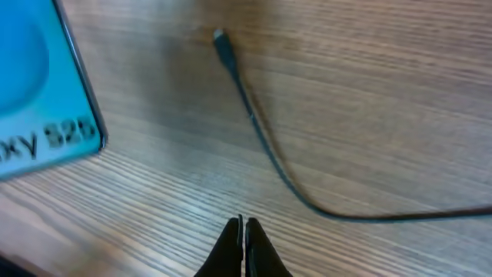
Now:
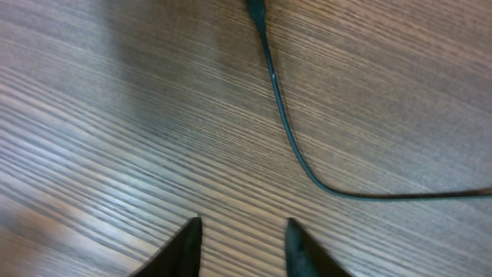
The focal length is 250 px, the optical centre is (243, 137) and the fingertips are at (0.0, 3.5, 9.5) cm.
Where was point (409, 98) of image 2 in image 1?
[392, 116]
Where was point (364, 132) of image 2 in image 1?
[350, 156]
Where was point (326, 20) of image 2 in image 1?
[292, 56]
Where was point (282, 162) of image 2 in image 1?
[277, 190]
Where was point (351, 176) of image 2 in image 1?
[346, 199]
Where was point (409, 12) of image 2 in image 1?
[373, 33]
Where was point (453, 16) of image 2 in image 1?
[424, 28]
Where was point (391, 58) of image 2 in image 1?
[364, 79]
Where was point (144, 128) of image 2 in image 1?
[178, 176]
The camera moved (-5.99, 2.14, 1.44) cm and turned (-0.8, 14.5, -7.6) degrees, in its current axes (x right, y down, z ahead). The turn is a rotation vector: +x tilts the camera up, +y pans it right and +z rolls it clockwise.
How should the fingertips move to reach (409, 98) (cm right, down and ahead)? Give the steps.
In image 1: (392, 116)
Lens distortion: small
Without the rotation = (392, 116) rotated by (0.8, -14.5, 7.6) degrees = (318, 129)
Shift in x = 318 - 409 = -91 px
Pixels from centre = 318 - 243 = 75 px
Depth = (focal length * move right - pixels from centre * move ahead) / shift = (250 * (-5.99) - 75 * 1.44) / (-91) = (-1497.5 - 108) / (-91) = -1605.5 / (-91) = 17.6 cm
Right of the camera ~ 11.8 cm
Down from the camera ~ -2.8 cm
Offset = (right, down, depth) - fingertips = (11.8, -2.8, 17.6) - (0.0, 3.5, 9.5) = (11.8, -6.3, 8.1) cm
Between the fingers? no
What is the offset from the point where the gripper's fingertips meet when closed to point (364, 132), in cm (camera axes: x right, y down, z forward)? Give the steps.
In image 1: (350, 156)
Lens distortion: small
Without the rotation = (350, 156) rotated by (0.8, -14.5, 7.6) degrees = (278, 160)
Shift in x = 278 - 364 = -86 px
Pixels from centre = 278 - 243 = 35 px
Depth = (focal length * move right - pixels from centre * move ahead) / shift = (250 * (-5.99) - 35 * 1.44) / (-86) = (-1497.5 - 50.4) / (-86) = -1547.9 / (-86) = 18.0 cm
Right of the camera = (x - centre x) * depth / focal length = (364 - 243) * 18.0 / 250 = 8.7 cm
Down from the camera = (y - centre y) * depth / focal length = (132 - 137) * 18.0 / 250 = -0.4 cm
Offset = (right, down, depth) - fingertips = (8.7, -0.4, 18.0) - (0.0, 3.5, 9.5) = (8.7, -3.9, 8.5) cm
Between the fingers? no
